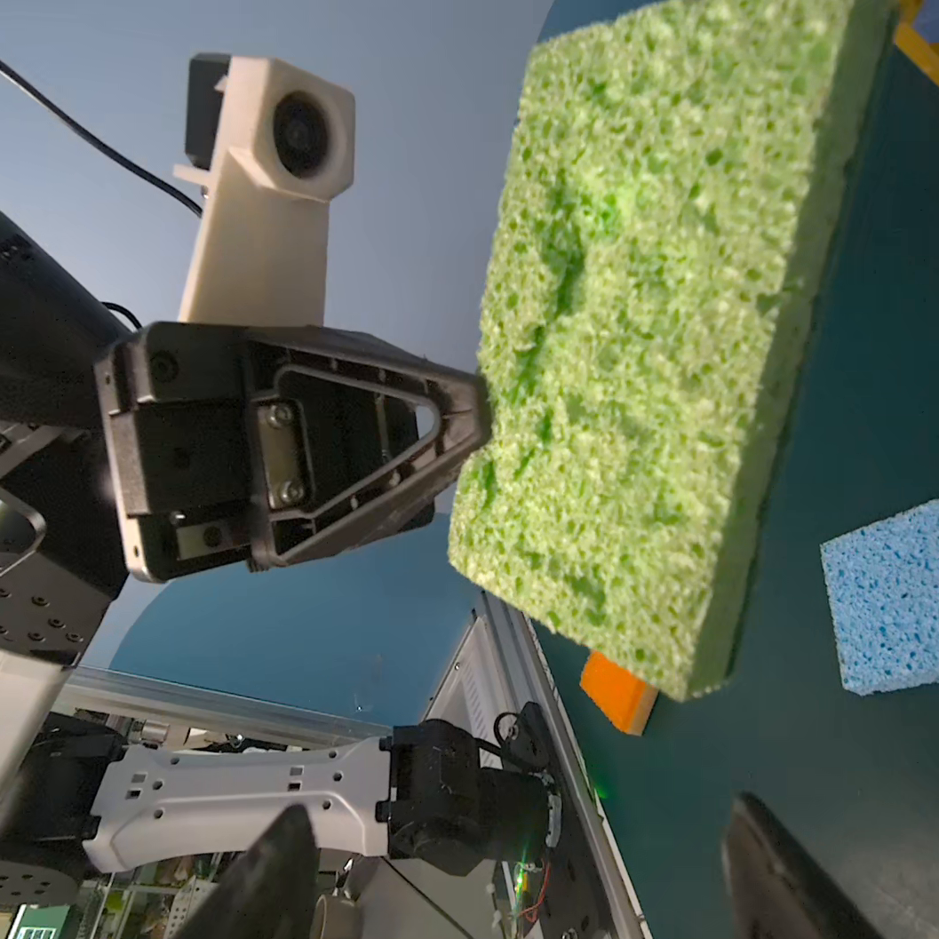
Prompt: Suppose the green sponge at (689, 108) gets nudged to the right in the picture; would it end up more centred?
Response: No

Prompt: For a loop over y counting down from height-1 in top-left-origin pixel coordinates, which is reached first, the orange sponge at (624, 697) or the green sponge at (689, 108)?
Response: The orange sponge

Prompt: A gripper starting at the camera moves straight at a fixed speed. Which of the orange sponge at (624, 697) or the green sponge at (689, 108) takes more time to reach?
Response: The orange sponge

